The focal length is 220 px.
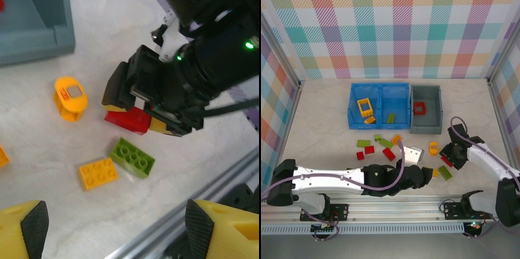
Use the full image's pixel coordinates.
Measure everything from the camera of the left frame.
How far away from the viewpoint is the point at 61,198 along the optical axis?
0.270 metres

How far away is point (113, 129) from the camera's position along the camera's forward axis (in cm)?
34.7

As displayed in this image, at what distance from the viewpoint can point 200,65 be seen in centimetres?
18.4

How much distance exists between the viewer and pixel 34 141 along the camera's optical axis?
288 millimetres

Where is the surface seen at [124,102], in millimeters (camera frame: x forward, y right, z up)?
(239, -5, 30)

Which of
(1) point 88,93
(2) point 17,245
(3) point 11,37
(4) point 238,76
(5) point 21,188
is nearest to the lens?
(2) point 17,245

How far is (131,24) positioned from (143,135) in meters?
0.276

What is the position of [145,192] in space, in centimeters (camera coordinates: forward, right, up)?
(32.0, 2.4, -9.3)

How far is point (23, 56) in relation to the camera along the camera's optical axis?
0.300 meters

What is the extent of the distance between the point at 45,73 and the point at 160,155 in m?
0.233

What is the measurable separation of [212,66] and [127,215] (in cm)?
21.7

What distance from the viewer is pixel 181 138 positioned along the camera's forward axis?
0.393 metres

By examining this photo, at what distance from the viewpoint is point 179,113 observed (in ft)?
0.771

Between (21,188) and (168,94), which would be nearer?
(168,94)

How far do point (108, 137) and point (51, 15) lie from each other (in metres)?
0.226

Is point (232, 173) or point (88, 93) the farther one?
point (232, 173)

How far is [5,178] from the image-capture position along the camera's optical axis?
25.5cm
